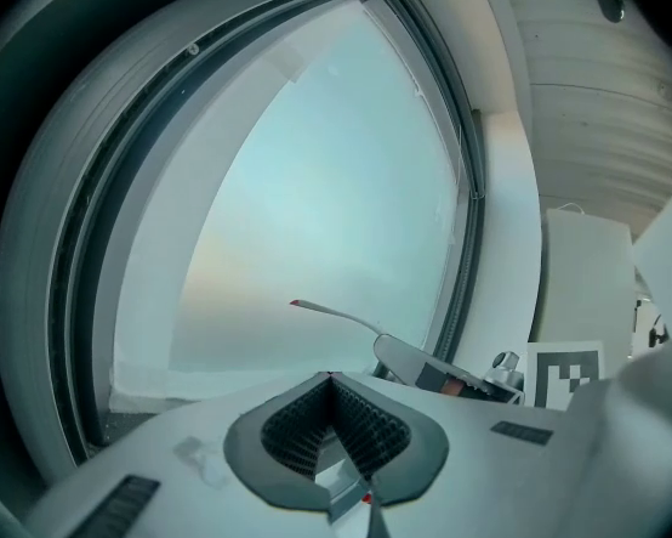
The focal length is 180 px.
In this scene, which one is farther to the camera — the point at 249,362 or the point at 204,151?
the point at 249,362

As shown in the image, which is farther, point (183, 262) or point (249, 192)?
point (249, 192)

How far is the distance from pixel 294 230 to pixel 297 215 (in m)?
0.016

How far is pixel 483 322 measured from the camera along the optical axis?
570 millimetres

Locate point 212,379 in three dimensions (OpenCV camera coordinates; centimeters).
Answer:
(-12.0, 10.6, 13.9)

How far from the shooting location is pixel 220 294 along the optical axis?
0.468 ft

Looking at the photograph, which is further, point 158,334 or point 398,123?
point 398,123

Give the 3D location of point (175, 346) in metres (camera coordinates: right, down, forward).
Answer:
(-0.137, 0.064, 0.117)

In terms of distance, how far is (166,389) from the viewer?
0.106m

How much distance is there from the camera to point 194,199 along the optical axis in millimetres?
118

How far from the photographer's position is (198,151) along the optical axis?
112 mm

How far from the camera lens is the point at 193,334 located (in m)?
0.128

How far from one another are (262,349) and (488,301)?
77.3cm

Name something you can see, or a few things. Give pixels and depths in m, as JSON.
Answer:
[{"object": "thin bar", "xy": [336, 312], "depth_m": 0.248}]

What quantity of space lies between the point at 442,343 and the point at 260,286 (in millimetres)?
659

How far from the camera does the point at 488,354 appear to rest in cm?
51.8

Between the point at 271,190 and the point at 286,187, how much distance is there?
1.8cm

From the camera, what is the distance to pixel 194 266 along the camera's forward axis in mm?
125
